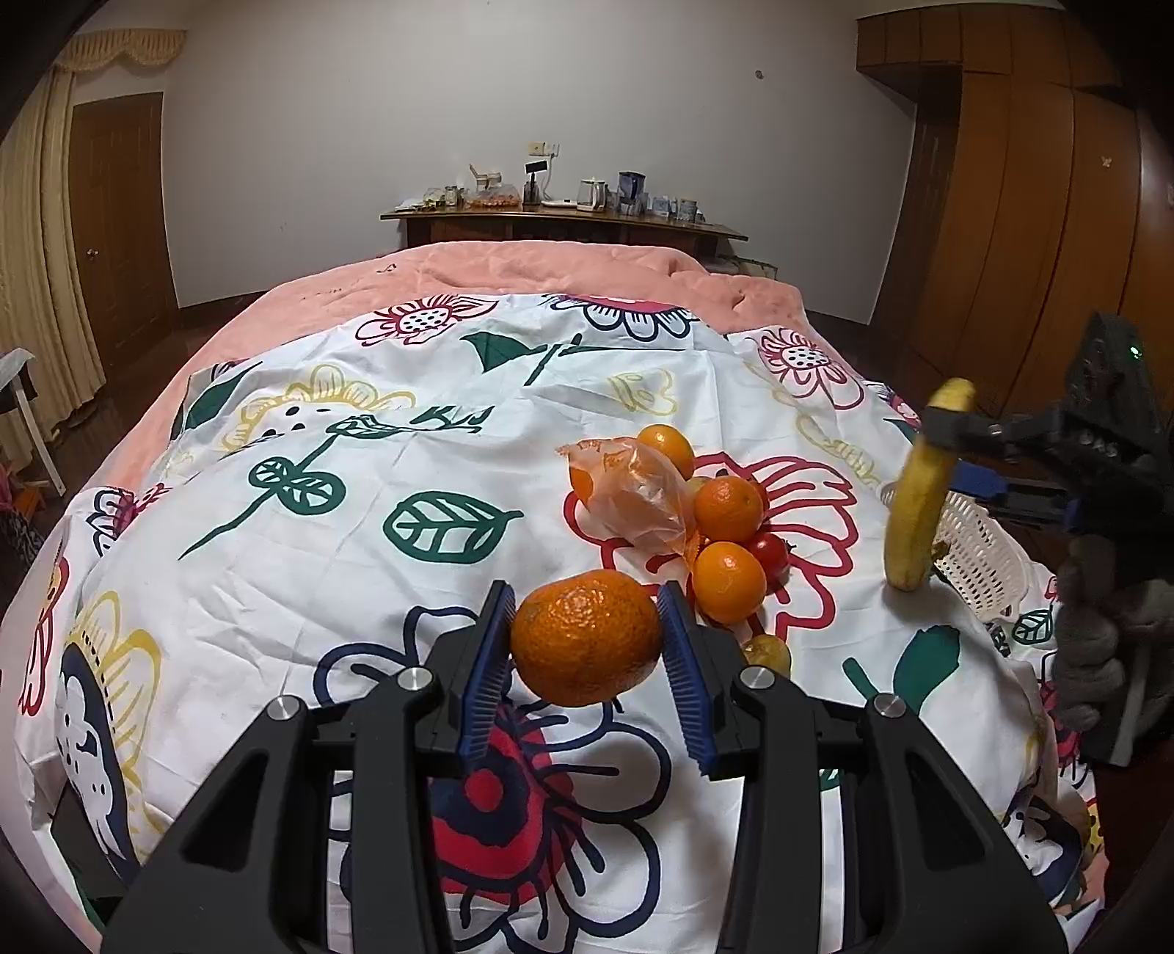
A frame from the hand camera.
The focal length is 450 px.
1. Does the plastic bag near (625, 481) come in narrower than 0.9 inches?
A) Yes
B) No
B)
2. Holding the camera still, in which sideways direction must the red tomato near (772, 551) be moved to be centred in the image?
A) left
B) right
A)
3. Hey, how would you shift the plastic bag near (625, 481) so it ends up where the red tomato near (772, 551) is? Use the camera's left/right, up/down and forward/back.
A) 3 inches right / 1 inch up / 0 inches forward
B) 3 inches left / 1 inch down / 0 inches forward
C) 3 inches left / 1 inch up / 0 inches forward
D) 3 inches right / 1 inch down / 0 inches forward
D)
